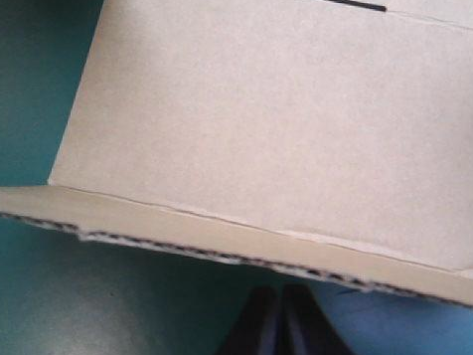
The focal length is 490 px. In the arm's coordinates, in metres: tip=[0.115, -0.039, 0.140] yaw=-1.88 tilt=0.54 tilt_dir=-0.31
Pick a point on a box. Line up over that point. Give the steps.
Box: at (292, 127)
Where the gripper would land: (279, 307)
Offset right in the image ≈ 0.008 m
Offset up in the image ≈ 0.072 m
Image right, in the arm's axes = (cos(yaw), sin(yaw)) = (cos(-1.88), sin(-1.88)) = (-0.304, -0.953)
Image up, in the arm's axes = (-sin(yaw), cos(yaw)) = (0.953, -0.304)
Move = offset right * image right + offset up * image up = 0.008 * (-0.304, -0.953) + 0.072 * (0.953, -0.304) = (0.066, -0.030) m
Target = tip + move = (0.115, -0.039) + (0.066, -0.030) = (0.181, -0.069) m
Length of the move = sqrt(0.066^2 + (-0.030)^2) = 0.072 m
Lined up already (within 0.02 m)? 0.072 >= 0.02, so no
